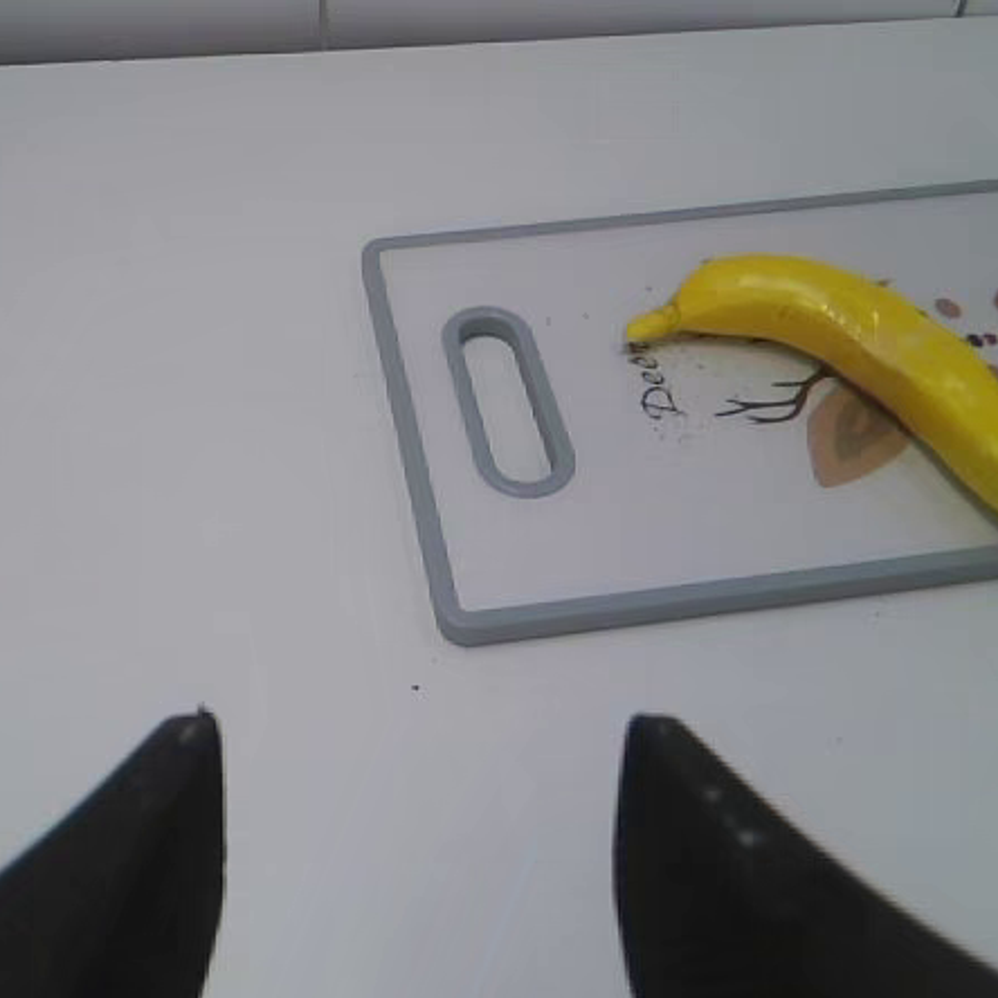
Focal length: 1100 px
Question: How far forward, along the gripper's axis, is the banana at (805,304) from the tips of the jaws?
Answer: 14.2 in.

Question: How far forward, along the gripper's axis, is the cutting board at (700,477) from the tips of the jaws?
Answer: 12.4 in.

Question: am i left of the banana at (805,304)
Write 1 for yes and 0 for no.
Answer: 1

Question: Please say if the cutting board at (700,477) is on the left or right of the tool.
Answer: Right.

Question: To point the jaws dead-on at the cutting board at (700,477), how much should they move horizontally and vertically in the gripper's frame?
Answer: Right: 4.5 in and down: 2.7 in.

